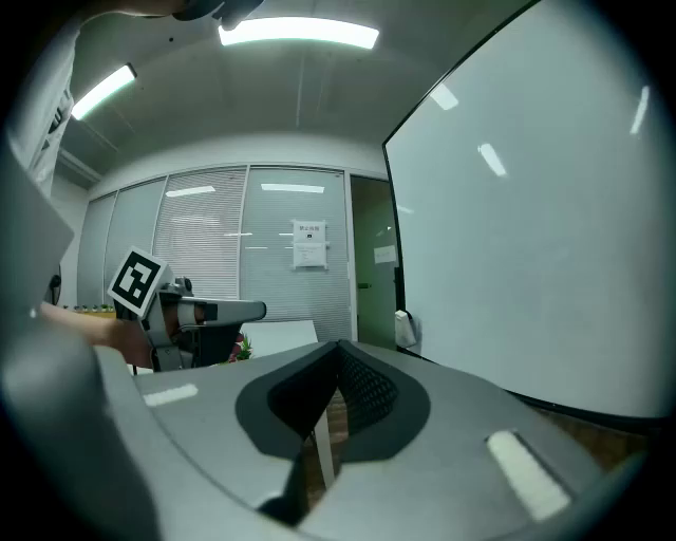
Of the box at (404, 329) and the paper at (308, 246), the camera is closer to the box.
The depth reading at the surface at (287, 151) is 1.6m.
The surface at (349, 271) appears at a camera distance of 1.6m.
